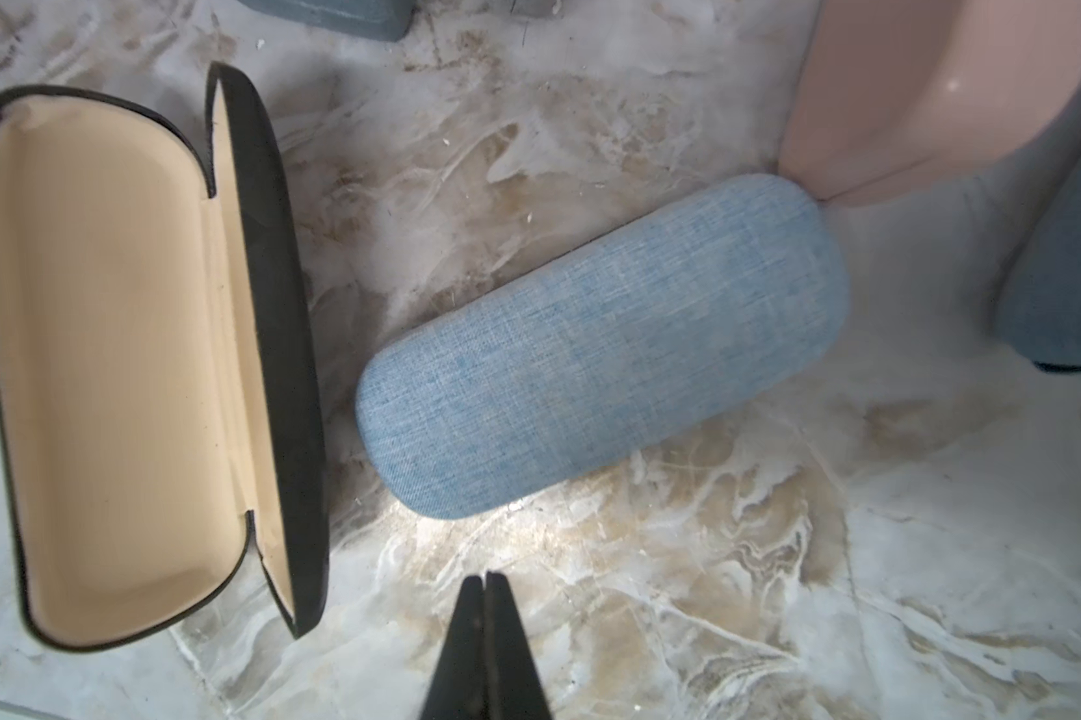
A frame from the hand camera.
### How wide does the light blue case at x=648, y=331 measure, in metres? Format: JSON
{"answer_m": 0.059}

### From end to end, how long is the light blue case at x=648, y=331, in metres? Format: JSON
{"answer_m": 0.154}

